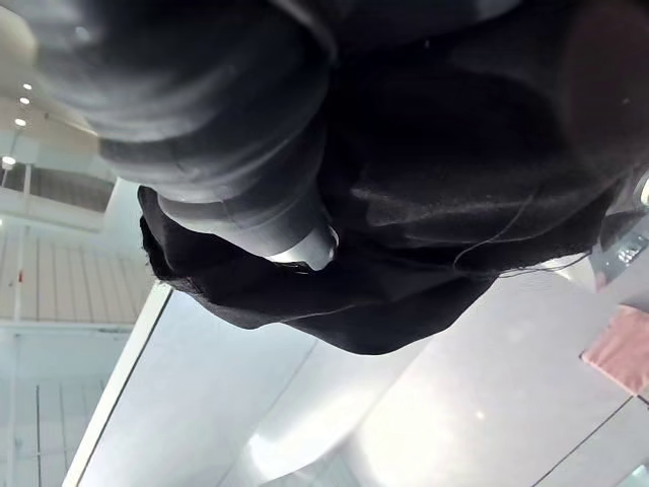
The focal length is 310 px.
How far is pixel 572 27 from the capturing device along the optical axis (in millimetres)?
50

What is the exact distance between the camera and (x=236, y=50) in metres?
0.036

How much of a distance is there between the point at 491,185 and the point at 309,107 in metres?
0.044

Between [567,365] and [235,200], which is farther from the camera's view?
[567,365]

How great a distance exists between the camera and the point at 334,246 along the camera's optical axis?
0.087 metres

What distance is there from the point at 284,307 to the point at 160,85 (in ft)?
0.260

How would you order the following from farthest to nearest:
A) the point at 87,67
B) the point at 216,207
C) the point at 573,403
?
the point at 573,403 > the point at 216,207 > the point at 87,67

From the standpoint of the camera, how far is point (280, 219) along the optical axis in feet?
0.200

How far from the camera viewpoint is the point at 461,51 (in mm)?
55

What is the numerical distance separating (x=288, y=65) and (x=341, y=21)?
0.044 feet

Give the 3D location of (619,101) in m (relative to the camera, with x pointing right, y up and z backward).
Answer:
(0.060, 0.030, -0.059)

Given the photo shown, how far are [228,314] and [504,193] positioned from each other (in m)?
0.089

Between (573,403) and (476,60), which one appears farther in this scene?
(573,403)

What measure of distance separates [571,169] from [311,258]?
61mm

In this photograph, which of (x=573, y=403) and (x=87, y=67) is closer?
(x=87, y=67)

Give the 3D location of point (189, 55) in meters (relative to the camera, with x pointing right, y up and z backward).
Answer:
(-0.014, 0.022, -0.034)

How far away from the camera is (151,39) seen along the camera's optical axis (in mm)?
32

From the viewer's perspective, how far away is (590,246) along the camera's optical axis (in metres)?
0.087

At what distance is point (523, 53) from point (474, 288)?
0.082 m

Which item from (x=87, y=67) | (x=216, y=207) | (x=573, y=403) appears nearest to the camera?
(x=87, y=67)

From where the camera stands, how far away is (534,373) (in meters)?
1.077

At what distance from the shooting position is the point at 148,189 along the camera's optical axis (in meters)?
0.080

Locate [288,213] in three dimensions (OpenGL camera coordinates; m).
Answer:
(-0.006, 0.008, -0.060)
